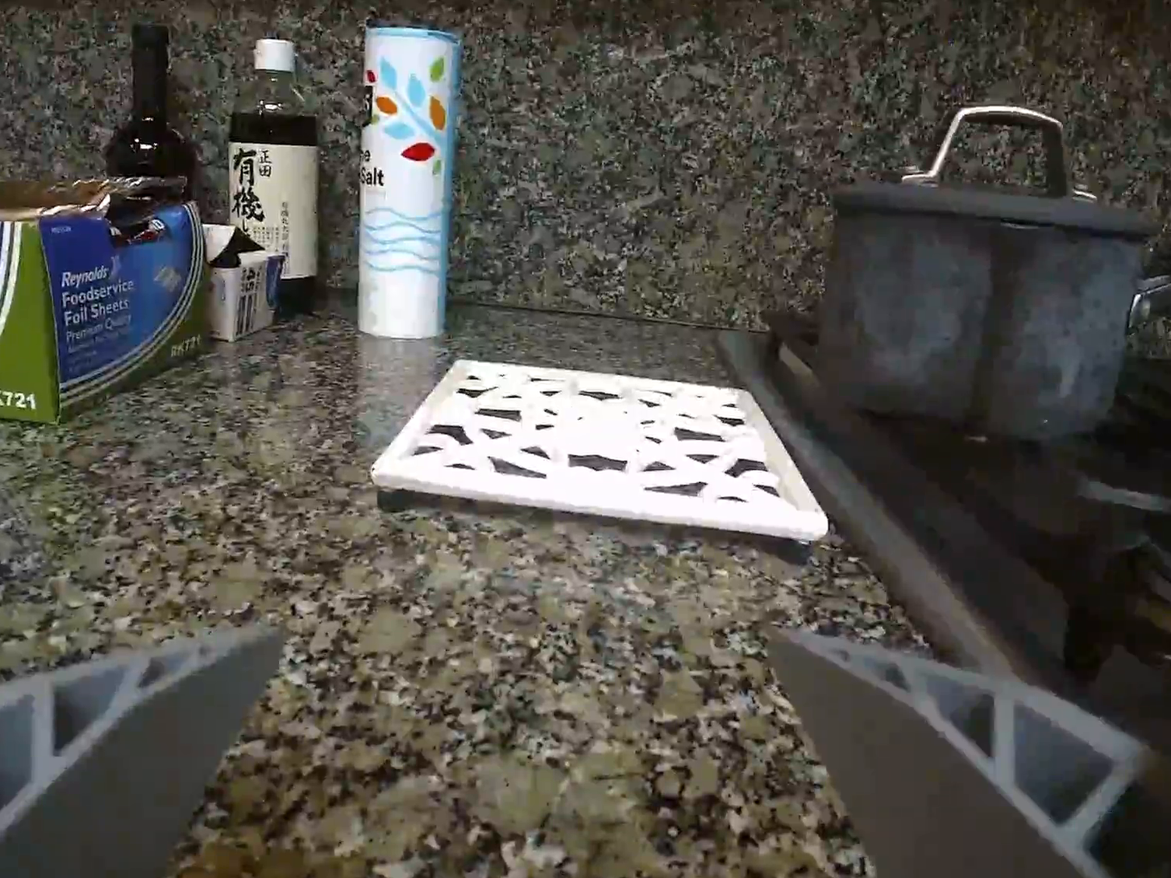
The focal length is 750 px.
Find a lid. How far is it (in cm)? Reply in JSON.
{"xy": [1084, 216], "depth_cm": 27.8}
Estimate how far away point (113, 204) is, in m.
0.38
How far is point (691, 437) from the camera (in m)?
0.35
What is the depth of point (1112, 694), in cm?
19.1
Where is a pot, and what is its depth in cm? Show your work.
Location: (973, 307)
Edges: (834, 239), (1133, 293)
Size in the image = √((1133 - 834)² + (293 - 239)²) = 304 px
Physical size ≈ 13.2 cm
Distance from the camera = focal length × physical size / size in the image = 750 × 13.2 / 304 = 32.6 cm
